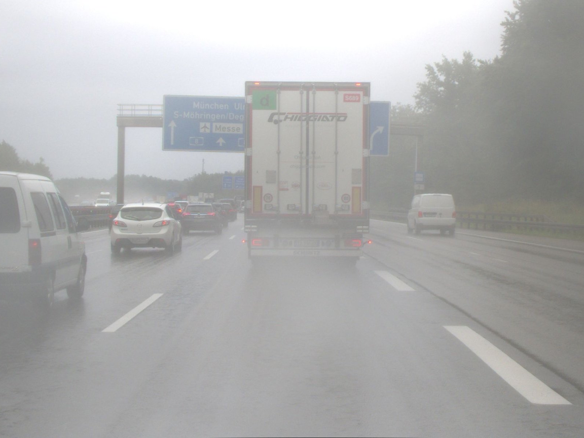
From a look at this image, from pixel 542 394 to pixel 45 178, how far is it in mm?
8453

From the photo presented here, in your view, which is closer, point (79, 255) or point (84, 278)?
point (84, 278)

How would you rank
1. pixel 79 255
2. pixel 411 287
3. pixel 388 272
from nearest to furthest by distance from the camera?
pixel 79 255, pixel 411 287, pixel 388 272

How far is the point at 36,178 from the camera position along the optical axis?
15807 millimetres

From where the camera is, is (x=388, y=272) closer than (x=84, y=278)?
No

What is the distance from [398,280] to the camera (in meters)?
23.7

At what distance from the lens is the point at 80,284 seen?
59.9 ft

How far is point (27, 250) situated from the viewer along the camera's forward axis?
612 inches

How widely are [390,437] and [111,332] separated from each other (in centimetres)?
1227

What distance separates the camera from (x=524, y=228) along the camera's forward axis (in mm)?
72963

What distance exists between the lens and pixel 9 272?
15.5 metres

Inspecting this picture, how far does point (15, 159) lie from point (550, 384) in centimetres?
781

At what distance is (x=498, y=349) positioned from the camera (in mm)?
12839

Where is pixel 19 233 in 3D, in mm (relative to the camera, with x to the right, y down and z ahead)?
(-3377, 181, 15529)

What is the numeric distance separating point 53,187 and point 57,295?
1849 millimetres

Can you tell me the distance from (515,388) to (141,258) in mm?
25482

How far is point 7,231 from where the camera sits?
1560 centimetres

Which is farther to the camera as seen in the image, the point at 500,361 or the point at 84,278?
the point at 84,278

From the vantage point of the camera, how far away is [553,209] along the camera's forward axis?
78573mm

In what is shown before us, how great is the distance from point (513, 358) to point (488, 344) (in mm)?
1161

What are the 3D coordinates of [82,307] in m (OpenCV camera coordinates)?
(-2.60, 1.09, 15.56)

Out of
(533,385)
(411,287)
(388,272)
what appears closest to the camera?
(533,385)

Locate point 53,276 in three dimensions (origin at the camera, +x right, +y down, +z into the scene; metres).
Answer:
(-2.98, 0.71, 15.68)
